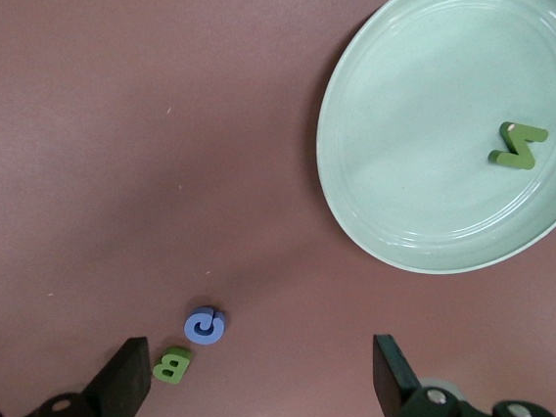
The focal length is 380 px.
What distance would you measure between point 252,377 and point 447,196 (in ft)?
0.74

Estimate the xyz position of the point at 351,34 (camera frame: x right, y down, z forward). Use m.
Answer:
(0.046, -0.109, 0.233)

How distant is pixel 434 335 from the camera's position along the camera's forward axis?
330 millimetres

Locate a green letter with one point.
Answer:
(517, 147)

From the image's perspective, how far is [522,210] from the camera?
0.28 meters

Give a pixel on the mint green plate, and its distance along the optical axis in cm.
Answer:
[432,145], 26.1 cm

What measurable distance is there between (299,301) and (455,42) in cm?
21.8

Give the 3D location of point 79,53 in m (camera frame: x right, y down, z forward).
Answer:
(-0.120, -0.094, 0.230)

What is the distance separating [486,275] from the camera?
30.9 centimetres

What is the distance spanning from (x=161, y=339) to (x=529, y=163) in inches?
12.33

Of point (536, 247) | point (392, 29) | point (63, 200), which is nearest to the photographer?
point (392, 29)

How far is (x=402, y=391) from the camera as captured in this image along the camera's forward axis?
0.11 m

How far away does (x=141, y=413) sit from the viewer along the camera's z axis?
0.35m

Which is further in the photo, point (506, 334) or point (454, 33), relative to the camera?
point (506, 334)

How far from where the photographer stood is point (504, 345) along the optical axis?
1.115 feet

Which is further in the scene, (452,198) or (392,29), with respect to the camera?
(452,198)

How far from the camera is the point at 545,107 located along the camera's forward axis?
253 millimetres

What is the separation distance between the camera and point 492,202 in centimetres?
27.9

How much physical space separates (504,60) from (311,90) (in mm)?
128
